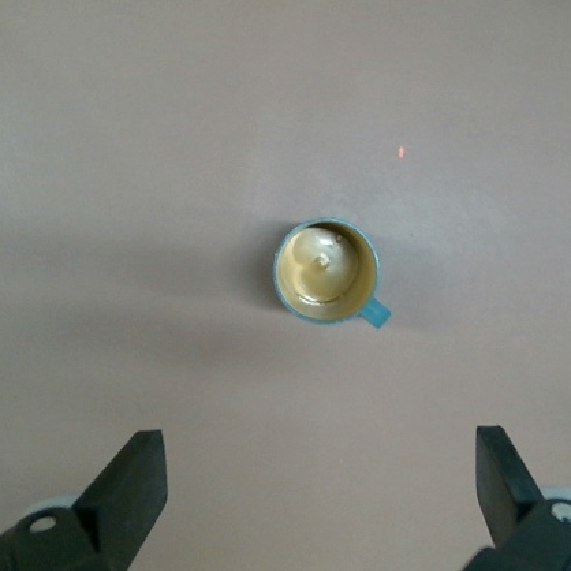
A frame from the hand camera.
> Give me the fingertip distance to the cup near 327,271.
The fingertips are 333 mm from the cup near 327,271.
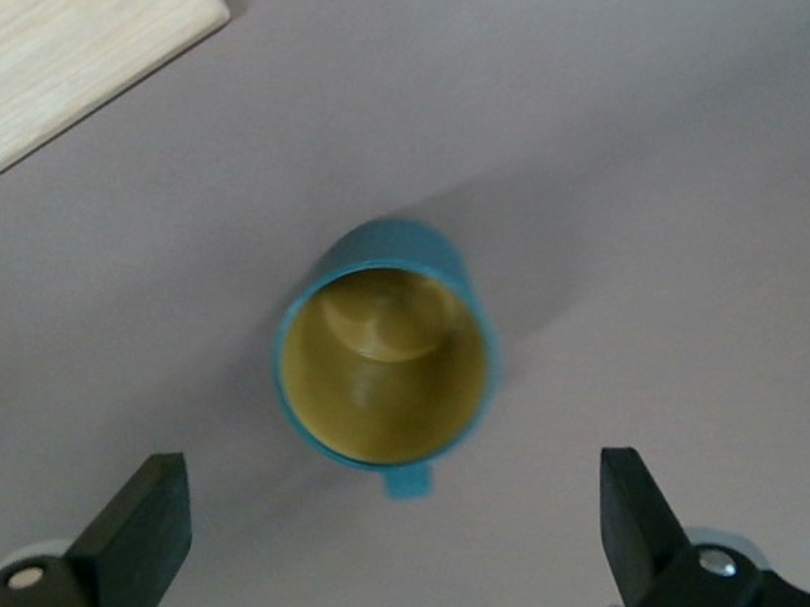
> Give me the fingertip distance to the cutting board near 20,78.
The fingertips are 259 mm from the cutting board near 20,78.
